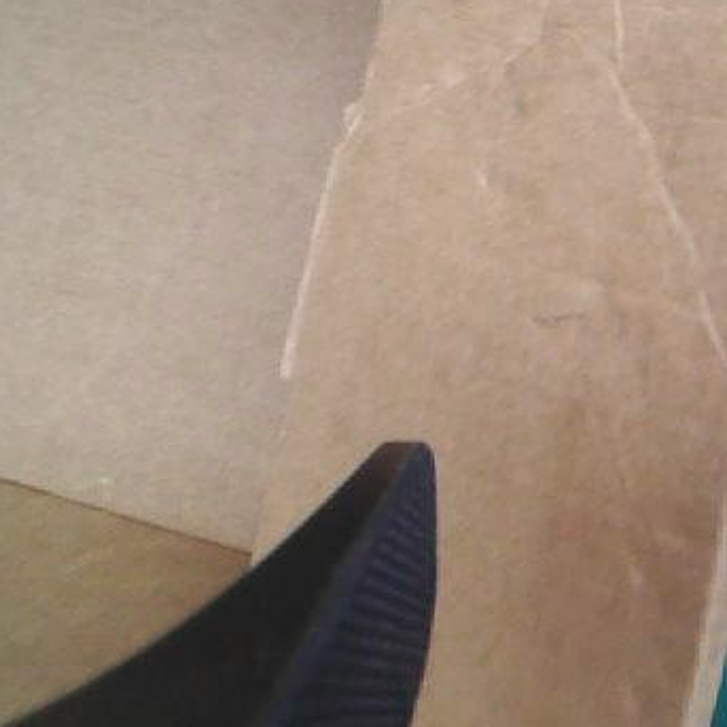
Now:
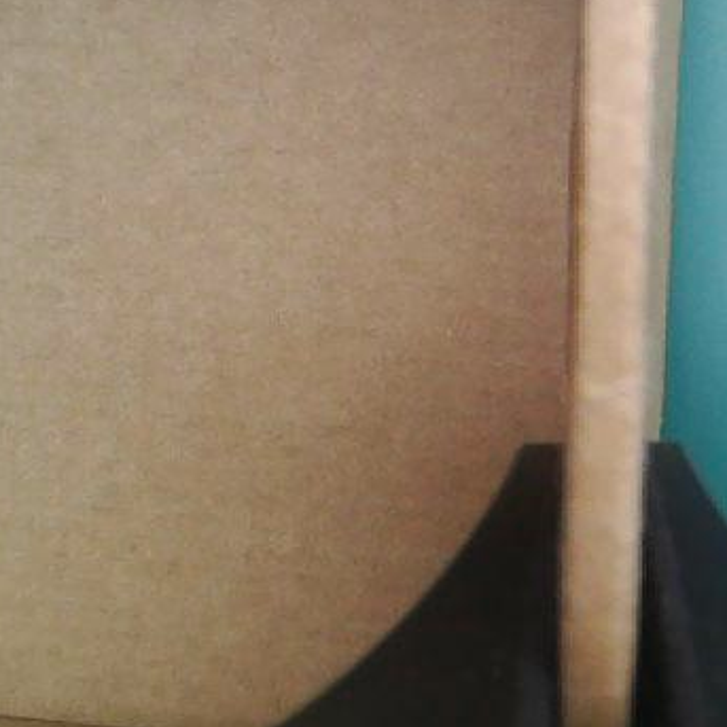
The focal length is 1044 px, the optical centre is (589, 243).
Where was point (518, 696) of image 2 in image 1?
on the gripper
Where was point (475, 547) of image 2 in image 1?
on the gripper
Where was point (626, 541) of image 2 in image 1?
moved
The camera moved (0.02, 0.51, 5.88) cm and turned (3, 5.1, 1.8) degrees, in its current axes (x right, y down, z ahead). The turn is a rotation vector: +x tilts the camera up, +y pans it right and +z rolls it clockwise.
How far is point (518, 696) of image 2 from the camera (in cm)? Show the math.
In image 1: it moves with the camera, so can't triangulate
Depth by eye ≈ 7.1 cm
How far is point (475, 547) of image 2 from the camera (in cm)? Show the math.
In image 1: it moves with the camera, so can't triangulate
Depth by eye ≈ 9.3 cm
